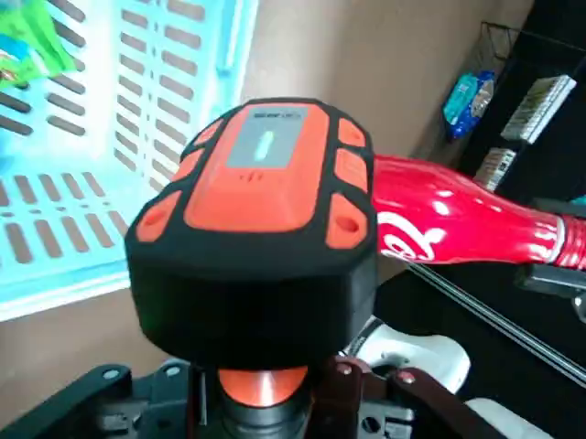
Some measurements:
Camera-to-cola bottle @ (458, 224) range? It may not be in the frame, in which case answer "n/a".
176 millimetres
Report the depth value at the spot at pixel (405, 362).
748 millimetres
